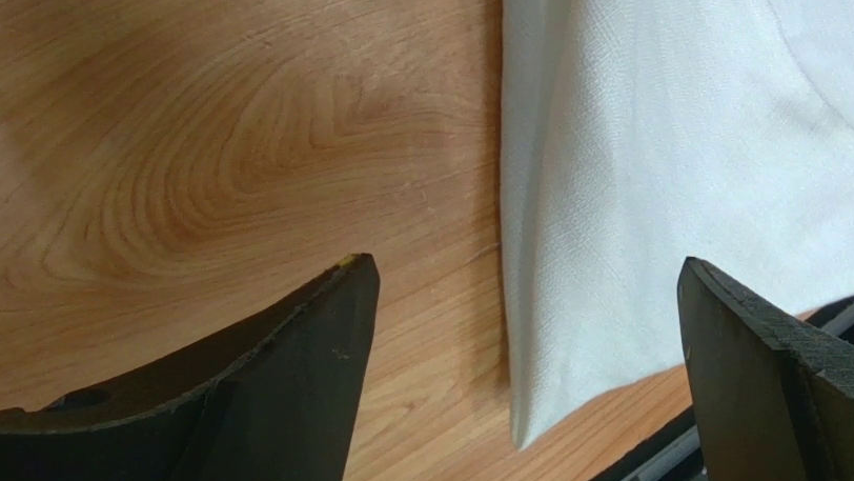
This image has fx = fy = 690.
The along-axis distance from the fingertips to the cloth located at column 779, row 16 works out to 5 in.
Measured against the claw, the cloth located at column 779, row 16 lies right.
